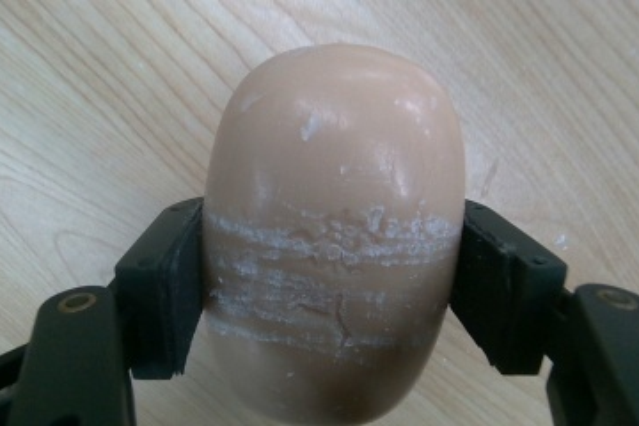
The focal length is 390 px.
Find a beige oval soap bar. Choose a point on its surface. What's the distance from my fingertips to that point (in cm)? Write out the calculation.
Where the fingertips would meet: pixel (331, 235), depth ≈ 11.2 cm
Beige oval soap bar: pixel (334, 210), depth ≈ 7.4 cm
Ahead = object depth − fingertip depth = 7.4 − 11.2 = -3.8 cm
Right of the fingertips ≈ -0.2 cm
Down from the fingertips ≈ -0.7 cm
Distance = √(ahead² + right² + down²) = √((-3.8)² + (-0.2)² + (-0.7)²) = 3.9 cm
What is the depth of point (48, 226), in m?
0.138
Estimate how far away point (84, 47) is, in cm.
12.7
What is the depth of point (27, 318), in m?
0.145
